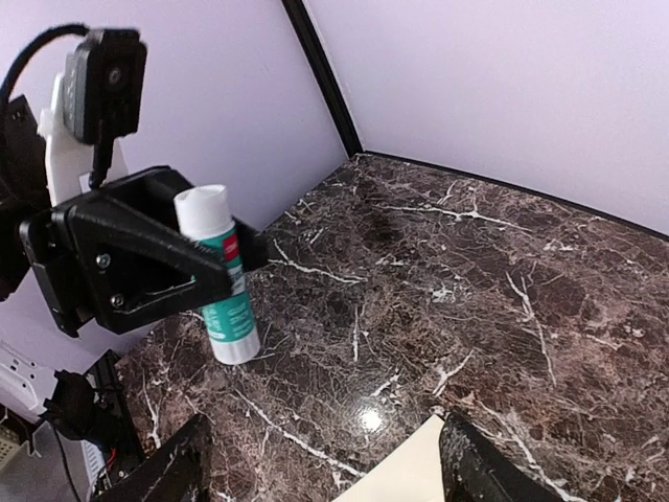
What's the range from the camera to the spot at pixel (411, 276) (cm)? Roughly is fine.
It's 50 centimetres away.
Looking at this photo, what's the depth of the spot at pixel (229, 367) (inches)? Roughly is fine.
It's about 20 inches away.
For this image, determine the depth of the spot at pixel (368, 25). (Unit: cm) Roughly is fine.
Somewhere near 56 centimetres.
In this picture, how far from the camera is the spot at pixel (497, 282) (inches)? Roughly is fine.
Around 17 inches.
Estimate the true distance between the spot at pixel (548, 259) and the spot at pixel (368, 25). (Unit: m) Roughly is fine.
Roughly 0.50 metres.
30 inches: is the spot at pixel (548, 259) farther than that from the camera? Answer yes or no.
no
